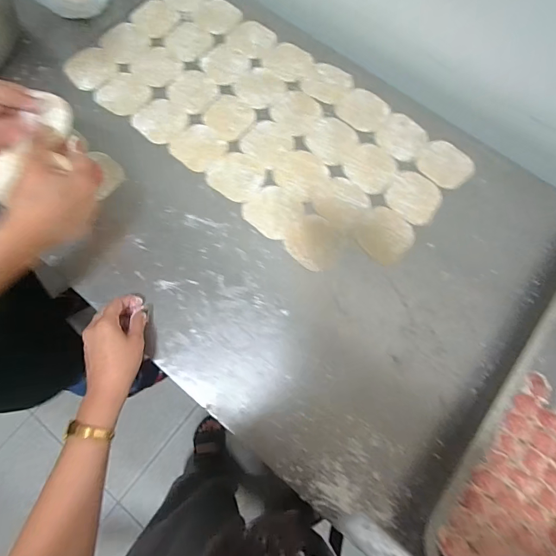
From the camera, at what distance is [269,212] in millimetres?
565

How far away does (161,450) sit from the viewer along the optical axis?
46.61 inches

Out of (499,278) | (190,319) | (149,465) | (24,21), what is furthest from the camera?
(149,465)

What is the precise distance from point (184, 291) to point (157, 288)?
0.04 metres

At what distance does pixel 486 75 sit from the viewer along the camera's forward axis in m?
0.63

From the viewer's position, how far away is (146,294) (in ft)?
1.68

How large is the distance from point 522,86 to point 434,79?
14.5cm

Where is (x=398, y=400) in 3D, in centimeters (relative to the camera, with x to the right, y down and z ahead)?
(15.9, 16.2, 50.8)

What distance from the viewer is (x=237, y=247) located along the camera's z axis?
1.788ft

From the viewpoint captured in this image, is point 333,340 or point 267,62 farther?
point 267,62

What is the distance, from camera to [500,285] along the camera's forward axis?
1.825 feet

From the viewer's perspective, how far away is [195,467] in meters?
1.15

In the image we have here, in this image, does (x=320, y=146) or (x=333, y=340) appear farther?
(x=320, y=146)

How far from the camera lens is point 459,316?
539 millimetres

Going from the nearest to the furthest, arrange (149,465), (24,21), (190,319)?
(190,319) < (24,21) < (149,465)

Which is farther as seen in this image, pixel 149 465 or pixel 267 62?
pixel 149 465

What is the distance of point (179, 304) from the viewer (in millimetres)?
512

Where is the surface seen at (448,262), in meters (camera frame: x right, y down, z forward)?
(0.251, -0.024, 0.559)

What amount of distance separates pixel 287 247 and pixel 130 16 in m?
0.54

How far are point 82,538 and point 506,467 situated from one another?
18.17 inches

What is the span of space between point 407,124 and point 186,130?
0.37 metres

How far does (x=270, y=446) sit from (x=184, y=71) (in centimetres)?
61.2

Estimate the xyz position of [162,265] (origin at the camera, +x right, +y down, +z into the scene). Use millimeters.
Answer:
(-170, -18, 526)
